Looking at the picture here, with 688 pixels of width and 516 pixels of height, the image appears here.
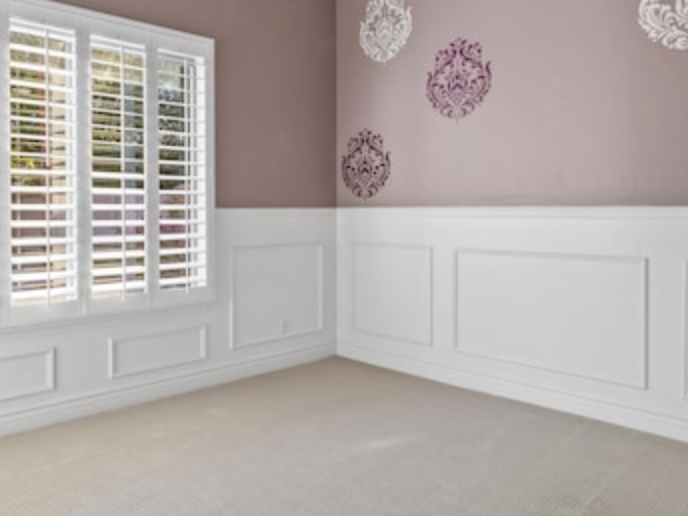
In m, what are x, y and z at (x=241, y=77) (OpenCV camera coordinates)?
(-0.69, -1.22, 4.17)

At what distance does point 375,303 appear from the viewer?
15.3 ft

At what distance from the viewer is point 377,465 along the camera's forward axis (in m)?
2.88

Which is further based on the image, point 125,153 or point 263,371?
point 263,371

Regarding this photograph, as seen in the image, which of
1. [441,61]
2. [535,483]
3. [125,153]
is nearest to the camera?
[535,483]

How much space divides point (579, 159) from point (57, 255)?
9.42 ft

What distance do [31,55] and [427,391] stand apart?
2949 mm

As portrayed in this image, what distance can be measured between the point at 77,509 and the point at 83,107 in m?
2.00

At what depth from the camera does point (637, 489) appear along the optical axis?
2675 mm

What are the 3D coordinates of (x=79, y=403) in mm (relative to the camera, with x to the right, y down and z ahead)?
(-1463, 794, 3470)

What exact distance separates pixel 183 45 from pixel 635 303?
2.96 meters

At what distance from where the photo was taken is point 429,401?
3825mm

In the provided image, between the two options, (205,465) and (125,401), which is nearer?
(205,465)

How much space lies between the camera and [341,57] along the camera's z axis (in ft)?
15.6

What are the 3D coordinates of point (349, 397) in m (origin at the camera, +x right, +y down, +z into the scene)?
(0.02, 0.84, 3.89)

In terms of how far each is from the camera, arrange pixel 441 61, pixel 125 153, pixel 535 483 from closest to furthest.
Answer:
pixel 535 483, pixel 125 153, pixel 441 61

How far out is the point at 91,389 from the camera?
3.53 meters

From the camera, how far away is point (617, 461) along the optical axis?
2.97m

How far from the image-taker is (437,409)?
3.68m

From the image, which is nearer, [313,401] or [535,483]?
[535,483]

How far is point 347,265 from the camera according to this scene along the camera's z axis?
4835 millimetres

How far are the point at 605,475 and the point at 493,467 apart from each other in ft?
1.53

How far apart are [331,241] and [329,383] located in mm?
1153
